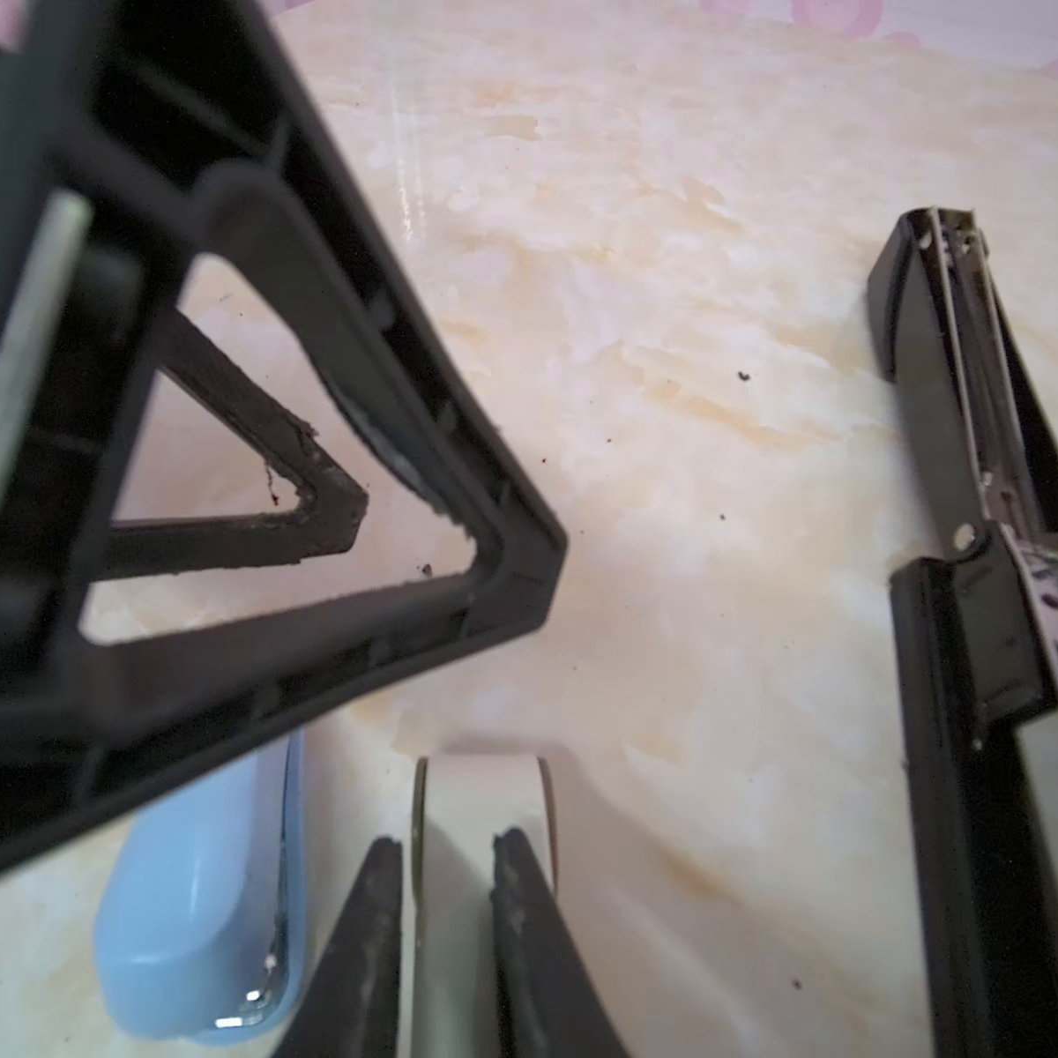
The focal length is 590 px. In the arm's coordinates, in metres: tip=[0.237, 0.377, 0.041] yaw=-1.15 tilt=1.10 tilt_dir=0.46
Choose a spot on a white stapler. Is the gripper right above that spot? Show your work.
White stapler: at (475, 798)
Where the gripper would land: (438, 870)
Gap right in the image ≈ 0.006 m
Gap up in the image ≈ 0.011 m
Image right, in the arm's axes = (cos(yaw), sin(yaw)) = (cos(-1.15), sin(-1.15)) = (0.408, -0.913)
Image up, in the arm's axes = (-sin(yaw), cos(yaw)) = (0.913, 0.408)
Move = gap right × image right + gap up × image up = 0.006 × (0.408, -0.913) + 0.011 × (0.913, 0.408) = (0.012, -0.001) m
New position = tip + move = (0.237, 0.377) + (0.012, -0.001) = (0.249, 0.376) m
Distance to move = √(0.012² + (-0.001)²) = 0.012 m
Lined up (within 0.02 m)? 0.012 < 0.02, so yes
